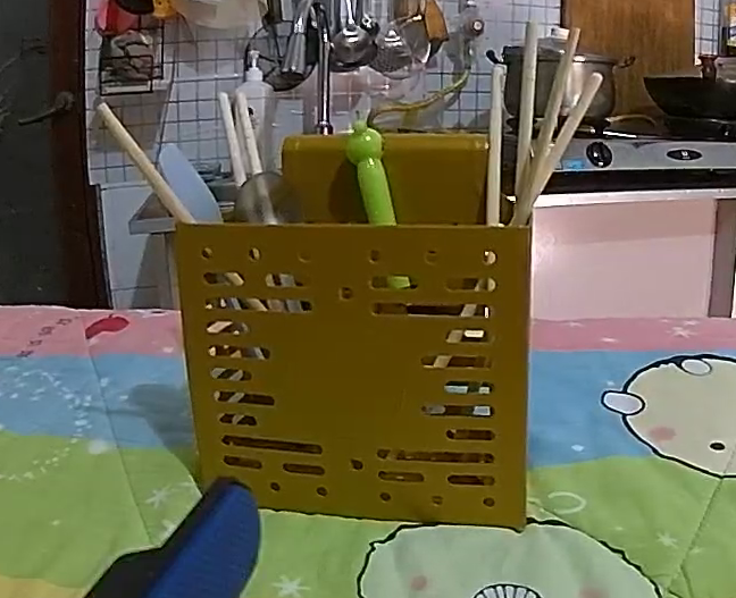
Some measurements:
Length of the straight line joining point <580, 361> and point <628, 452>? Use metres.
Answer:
0.11 m
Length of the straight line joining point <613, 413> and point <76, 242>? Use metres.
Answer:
1.55 m
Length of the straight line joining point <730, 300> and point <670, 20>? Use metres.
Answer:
0.88 m
